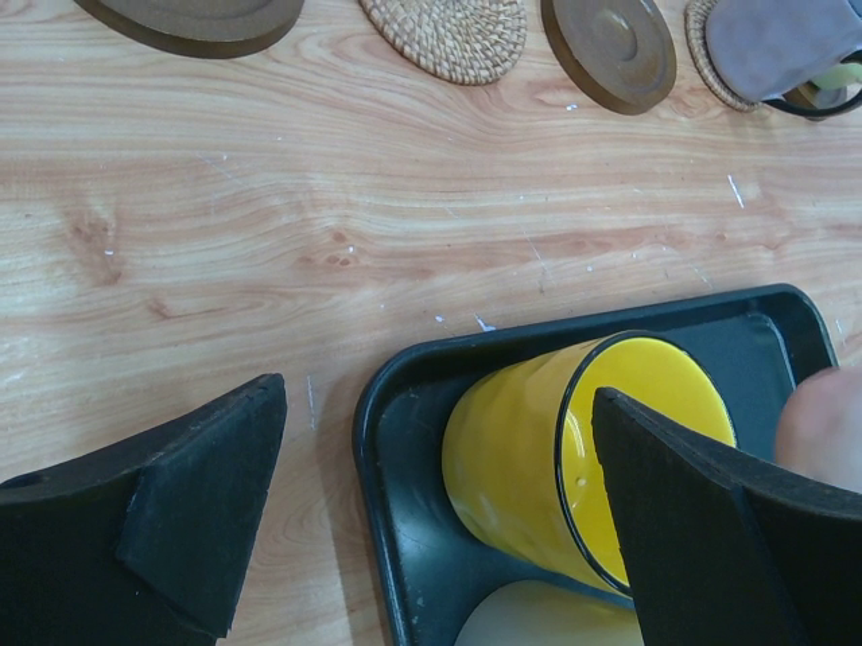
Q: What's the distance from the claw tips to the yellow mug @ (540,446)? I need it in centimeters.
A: The gap from the gripper tips to the yellow mug @ (540,446) is around 4.4 cm.
